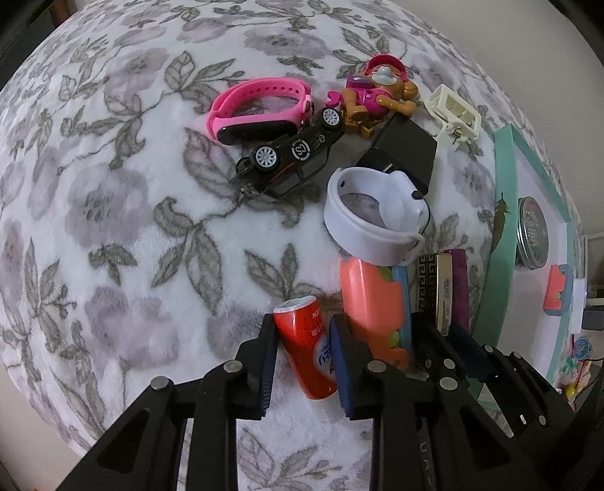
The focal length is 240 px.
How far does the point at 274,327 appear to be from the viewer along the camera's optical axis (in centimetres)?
10.8

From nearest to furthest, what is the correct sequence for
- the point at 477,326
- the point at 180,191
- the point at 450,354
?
the point at 450,354 → the point at 180,191 → the point at 477,326

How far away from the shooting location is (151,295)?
0.112m

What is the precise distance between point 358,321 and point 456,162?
165mm

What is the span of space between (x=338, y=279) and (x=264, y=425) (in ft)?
0.329

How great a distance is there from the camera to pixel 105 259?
0.354ft

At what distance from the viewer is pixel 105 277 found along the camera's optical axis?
106 mm

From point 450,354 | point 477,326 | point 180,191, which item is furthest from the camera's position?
point 477,326

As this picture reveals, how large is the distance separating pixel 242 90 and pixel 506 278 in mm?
233

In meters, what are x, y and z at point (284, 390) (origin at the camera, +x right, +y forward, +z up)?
(-0.010, 0.119, -0.082)

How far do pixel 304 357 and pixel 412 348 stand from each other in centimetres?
6.8

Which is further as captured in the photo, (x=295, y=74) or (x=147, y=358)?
(x=295, y=74)

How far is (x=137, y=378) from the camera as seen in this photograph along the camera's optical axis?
10.1 cm

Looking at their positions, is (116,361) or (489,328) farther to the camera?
(489,328)

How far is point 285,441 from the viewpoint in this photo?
0.372ft

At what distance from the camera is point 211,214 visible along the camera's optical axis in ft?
0.411

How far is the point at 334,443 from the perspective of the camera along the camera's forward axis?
0.119 metres

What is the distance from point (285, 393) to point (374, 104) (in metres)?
0.187

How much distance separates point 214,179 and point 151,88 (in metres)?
0.104

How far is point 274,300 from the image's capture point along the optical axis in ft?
0.413

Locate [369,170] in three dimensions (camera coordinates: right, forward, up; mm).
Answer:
(39, 129, 43)

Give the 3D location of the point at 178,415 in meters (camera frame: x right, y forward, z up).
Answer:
(-0.041, 0.057, -0.056)

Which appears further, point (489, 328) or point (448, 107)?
point (448, 107)
